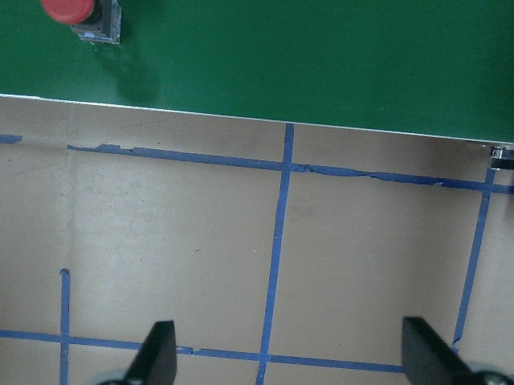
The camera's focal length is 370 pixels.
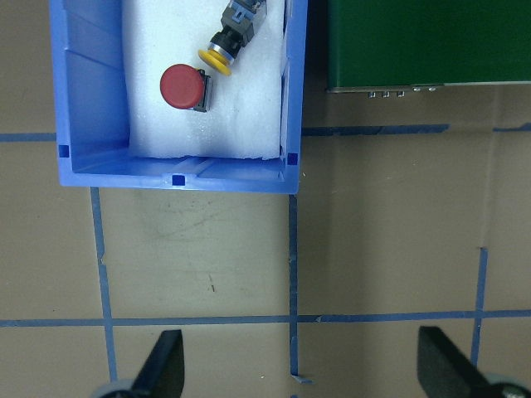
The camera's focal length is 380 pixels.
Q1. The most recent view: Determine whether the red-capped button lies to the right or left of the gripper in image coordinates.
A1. Left.

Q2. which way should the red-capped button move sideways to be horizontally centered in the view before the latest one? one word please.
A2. Right.

